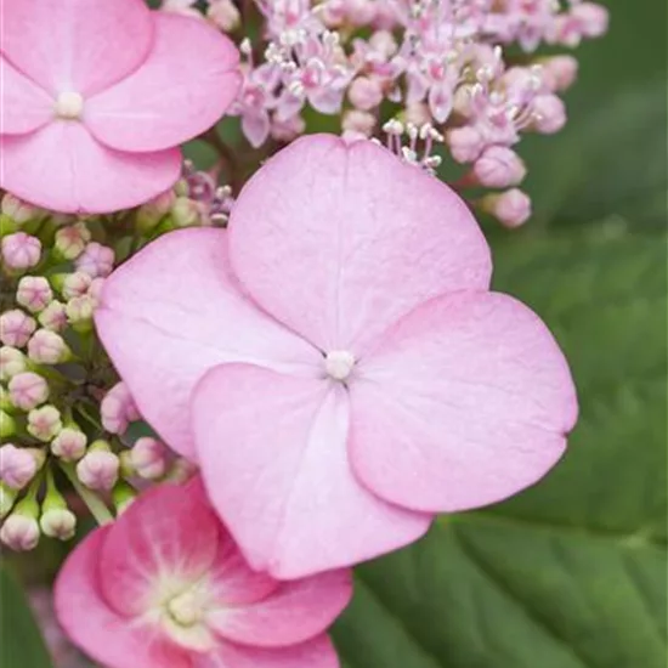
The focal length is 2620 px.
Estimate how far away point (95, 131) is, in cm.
22.2
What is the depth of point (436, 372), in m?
0.21
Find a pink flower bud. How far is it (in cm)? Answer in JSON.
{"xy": [498, 168], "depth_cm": 23.3}
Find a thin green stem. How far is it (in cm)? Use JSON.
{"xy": [89, 497], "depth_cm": 21.6}
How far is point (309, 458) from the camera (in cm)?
20.8
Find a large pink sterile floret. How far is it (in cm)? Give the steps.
Pixel: (337, 357)
Opposite edges: (129, 262), (555, 459)
Size in pixels = √((555 − 129)² + (459 − 262)²) = 469 px
Actual size ≈ 3.8 cm
Distance = focal length × actual size ÷ size in pixels = 2620 × 3.8 ÷ 469 = 21.2 cm
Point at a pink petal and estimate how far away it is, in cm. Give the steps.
Pixel: (351, 239)
Opposite edges: (230, 227), (487, 254)
Size in pixels = √((487 − 230)² + (254 − 227)²) = 258 px
Actual size ≈ 2.1 cm
Distance = focal length × actual size ÷ size in pixels = 2620 × 2.1 ÷ 258 = 21.3 cm
